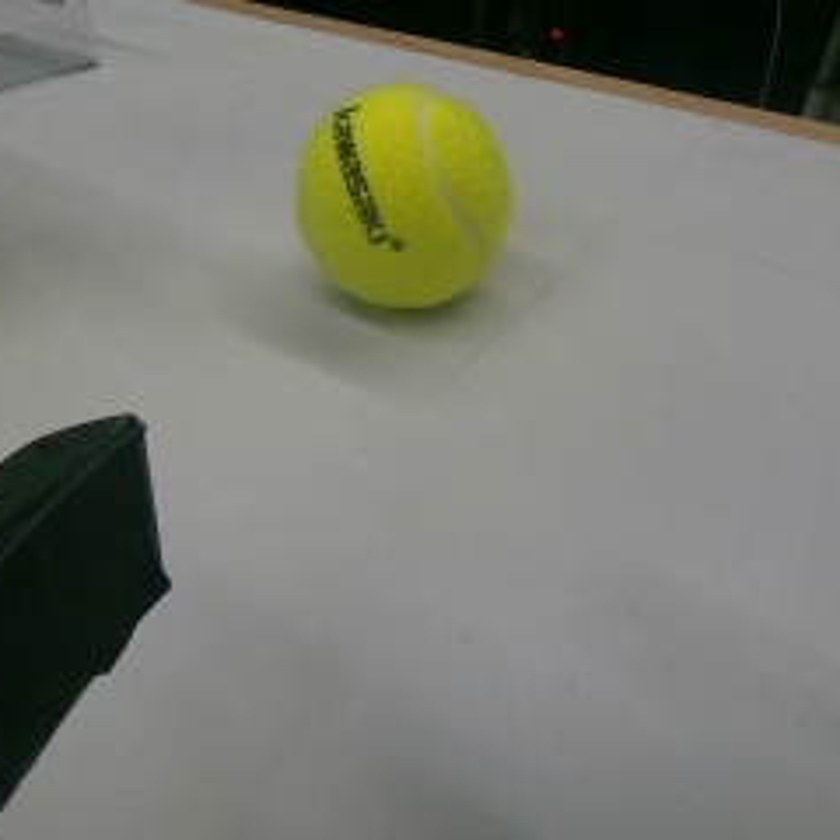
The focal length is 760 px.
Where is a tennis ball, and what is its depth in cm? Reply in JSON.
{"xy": [407, 180], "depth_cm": 20.1}
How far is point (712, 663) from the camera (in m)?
0.153
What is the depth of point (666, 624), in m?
0.159
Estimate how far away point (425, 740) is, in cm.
13.8
